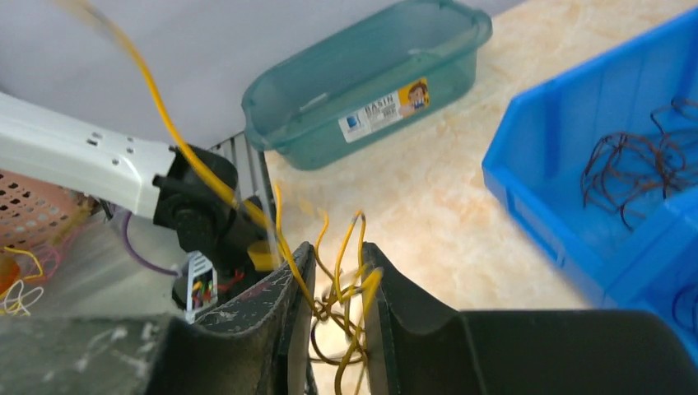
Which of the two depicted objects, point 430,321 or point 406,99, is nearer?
point 430,321

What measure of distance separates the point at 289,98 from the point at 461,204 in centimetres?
38.5

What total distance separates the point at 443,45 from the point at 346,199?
330 millimetres

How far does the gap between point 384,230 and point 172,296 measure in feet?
0.922

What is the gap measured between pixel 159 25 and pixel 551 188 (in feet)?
1.906

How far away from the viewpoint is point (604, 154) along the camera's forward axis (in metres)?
0.344

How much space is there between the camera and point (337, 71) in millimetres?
631

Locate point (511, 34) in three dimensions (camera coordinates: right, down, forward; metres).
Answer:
(0.264, -0.270, 0.574)

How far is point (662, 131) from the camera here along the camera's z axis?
0.336 meters

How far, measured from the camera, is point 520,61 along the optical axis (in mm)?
517

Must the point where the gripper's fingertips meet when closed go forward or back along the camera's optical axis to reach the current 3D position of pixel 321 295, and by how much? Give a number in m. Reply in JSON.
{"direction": "forward", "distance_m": 0.222}

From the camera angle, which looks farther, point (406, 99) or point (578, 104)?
point (406, 99)

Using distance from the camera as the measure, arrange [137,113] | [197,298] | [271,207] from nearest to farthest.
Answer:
[197,298]
[271,207]
[137,113]

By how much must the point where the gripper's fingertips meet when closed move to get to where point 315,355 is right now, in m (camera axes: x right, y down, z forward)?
(-0.027, 0.125, 0.182)

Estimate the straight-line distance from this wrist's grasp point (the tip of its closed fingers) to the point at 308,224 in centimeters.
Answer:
30.8

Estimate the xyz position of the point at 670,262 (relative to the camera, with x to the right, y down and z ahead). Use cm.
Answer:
(17.7, 3.4, 19.4)

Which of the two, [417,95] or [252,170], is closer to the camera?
[417,95]

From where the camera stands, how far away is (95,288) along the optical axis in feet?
1.687

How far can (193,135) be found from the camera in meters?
0.655

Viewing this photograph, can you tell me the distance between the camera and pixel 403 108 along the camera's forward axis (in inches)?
18.66

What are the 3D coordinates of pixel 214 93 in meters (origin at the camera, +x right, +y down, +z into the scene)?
(-0.236, -0.187, 0.621)

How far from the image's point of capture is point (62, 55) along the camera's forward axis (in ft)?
1.712

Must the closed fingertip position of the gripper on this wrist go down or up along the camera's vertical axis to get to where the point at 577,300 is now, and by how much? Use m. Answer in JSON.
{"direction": "down", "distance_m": 0.060}

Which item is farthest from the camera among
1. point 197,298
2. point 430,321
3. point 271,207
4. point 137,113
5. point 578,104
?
point 137,113

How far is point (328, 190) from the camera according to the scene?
0.482 metres

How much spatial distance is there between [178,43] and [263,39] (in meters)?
0.133

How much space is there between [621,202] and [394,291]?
32.5 cm
